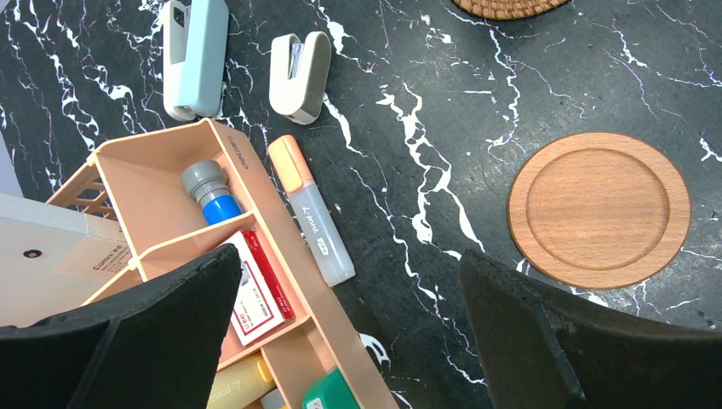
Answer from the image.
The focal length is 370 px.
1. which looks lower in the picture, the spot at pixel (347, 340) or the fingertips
In the picture, the spot at pixel (347, 340) appears lower than the fingertips.
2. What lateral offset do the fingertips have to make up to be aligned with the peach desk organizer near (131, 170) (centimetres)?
Close to 15.5 cm left.
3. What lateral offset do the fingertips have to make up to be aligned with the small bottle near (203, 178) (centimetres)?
Close to 11.3 cm left.
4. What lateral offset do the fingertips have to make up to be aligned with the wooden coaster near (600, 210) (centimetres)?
Close to 14.2 cm right.
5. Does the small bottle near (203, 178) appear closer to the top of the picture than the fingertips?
Yes.
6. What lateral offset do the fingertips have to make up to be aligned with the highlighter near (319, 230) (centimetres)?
Close to 2.2 cm left.
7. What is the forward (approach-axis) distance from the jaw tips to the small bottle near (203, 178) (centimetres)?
Estimated 11.5 cm.
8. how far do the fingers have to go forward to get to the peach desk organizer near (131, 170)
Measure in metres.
0.103 m.
